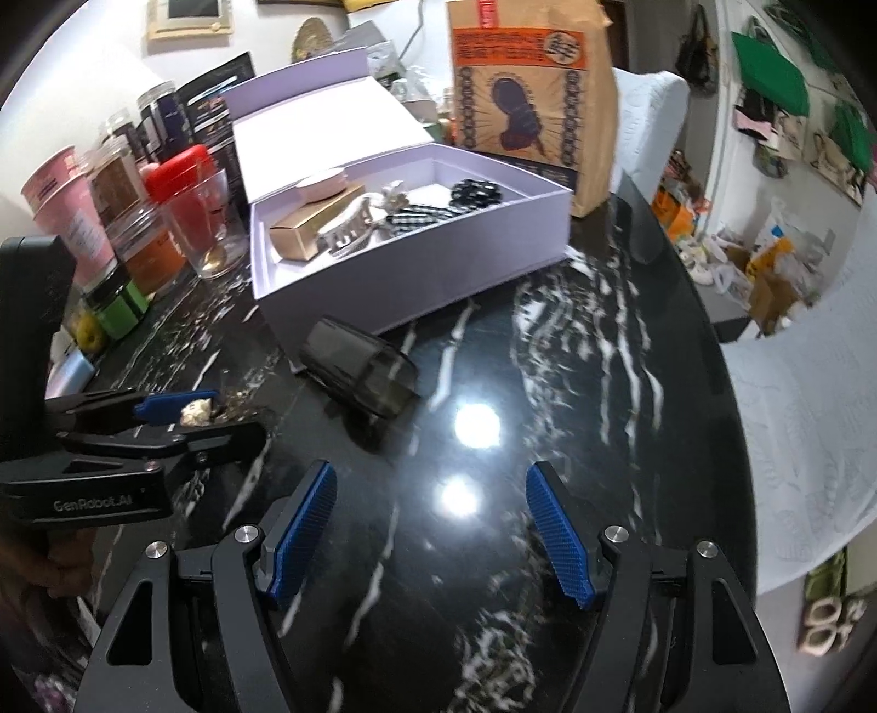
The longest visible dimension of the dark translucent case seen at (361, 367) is 6.4 cm.
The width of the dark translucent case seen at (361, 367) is 3.1 cm.
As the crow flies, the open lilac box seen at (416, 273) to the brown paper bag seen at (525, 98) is 22.2 cm.
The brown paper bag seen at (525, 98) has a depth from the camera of 22.8 cm.
